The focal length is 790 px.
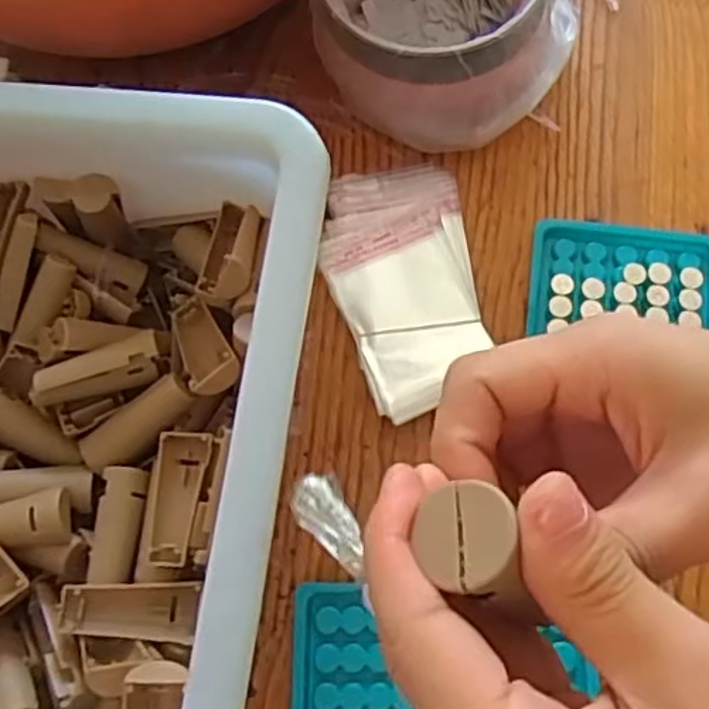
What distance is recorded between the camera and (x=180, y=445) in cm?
32.7

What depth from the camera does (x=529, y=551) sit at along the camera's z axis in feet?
0.500

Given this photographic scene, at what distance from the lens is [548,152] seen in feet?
1.374

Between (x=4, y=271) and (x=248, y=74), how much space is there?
0.183 m

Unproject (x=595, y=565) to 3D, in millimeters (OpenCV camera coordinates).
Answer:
(46, 39, 151)

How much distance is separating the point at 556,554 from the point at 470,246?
0.914 ft

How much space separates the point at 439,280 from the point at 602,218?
0.307ft

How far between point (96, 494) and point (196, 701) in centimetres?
10.5

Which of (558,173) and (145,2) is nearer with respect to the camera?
(145,2)

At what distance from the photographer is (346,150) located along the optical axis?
0.437 meters

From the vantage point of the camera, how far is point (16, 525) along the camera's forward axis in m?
0.314

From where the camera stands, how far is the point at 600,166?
1.352ft

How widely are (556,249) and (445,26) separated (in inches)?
5.61

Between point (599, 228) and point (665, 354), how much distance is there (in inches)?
9.01

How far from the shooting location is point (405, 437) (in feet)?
1.274

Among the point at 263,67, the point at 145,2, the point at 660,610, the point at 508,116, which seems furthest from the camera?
the point at 263,67

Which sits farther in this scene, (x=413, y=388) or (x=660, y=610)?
(x=413, y=388)

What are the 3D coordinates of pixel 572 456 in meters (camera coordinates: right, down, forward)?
(0.061, 0.027, 0.218)

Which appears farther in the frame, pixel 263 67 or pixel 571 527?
pixel 263 67

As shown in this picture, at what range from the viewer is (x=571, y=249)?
1.307ft

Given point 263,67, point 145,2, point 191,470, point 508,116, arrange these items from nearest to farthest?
point 191,470 → point 145,2 → point 508,116 → point 263,67

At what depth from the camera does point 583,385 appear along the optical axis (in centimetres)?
18.4

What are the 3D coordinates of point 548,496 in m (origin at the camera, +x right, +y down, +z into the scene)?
(0.037, 0.026, 0.152)
